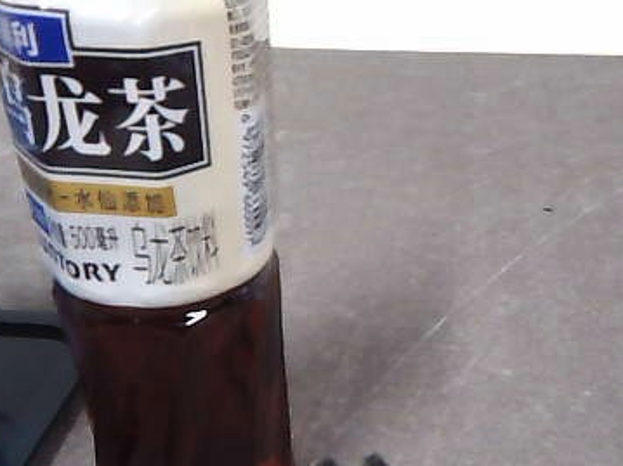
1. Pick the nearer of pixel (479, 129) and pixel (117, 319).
Pixel (117, 319)
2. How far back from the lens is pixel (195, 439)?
8.5 in
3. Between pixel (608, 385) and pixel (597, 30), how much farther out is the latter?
13.8 in
